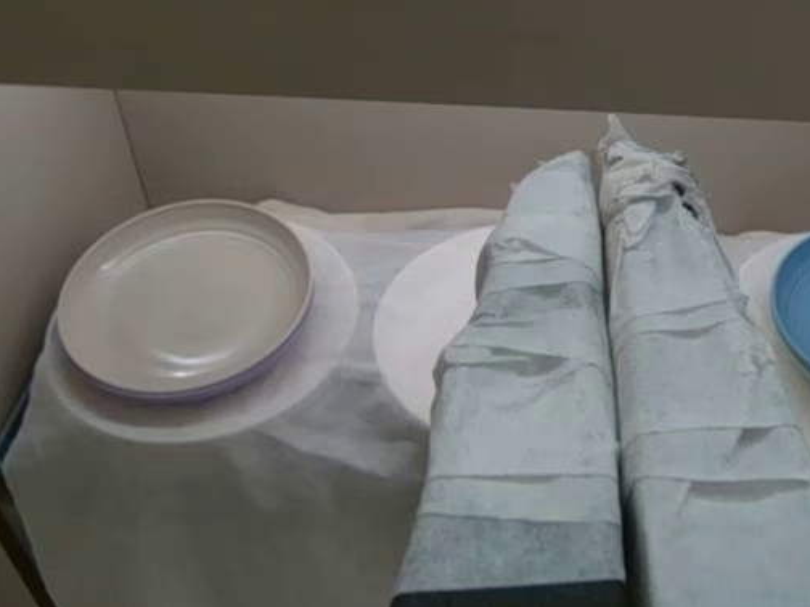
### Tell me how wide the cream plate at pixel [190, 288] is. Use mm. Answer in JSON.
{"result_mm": 189}

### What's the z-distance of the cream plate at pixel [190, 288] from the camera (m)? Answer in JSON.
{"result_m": 0.82}

